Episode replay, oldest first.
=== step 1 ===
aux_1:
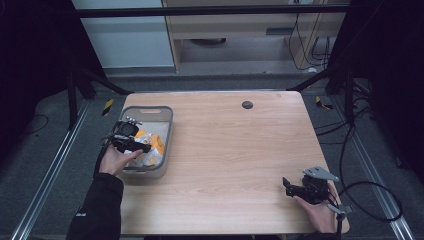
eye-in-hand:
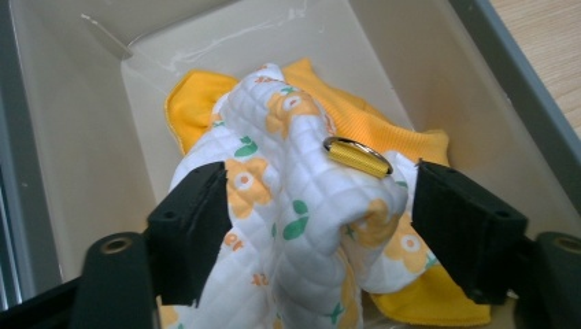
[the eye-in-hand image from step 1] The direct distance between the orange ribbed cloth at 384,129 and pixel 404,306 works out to 0.090m.
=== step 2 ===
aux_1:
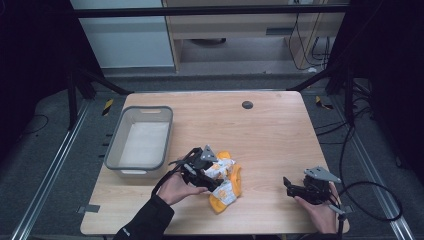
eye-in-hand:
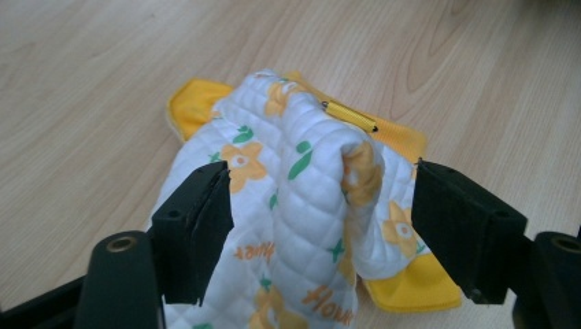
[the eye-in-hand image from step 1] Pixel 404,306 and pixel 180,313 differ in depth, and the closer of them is pixel 180,313.
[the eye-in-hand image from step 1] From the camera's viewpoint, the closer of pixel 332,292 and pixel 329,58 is pixel 332,292.
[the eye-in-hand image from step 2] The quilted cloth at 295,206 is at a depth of 0.086m.
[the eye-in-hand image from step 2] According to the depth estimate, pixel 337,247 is 0.086m from the camera.
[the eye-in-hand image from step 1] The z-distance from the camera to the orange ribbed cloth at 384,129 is 0.141m.
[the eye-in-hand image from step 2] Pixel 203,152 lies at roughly 0.162m from the camera.
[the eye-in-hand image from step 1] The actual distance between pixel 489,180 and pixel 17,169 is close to 0.199m.
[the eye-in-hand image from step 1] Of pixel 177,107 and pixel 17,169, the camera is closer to pixel 17,169.
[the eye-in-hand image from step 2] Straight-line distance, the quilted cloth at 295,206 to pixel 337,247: 0.017m.
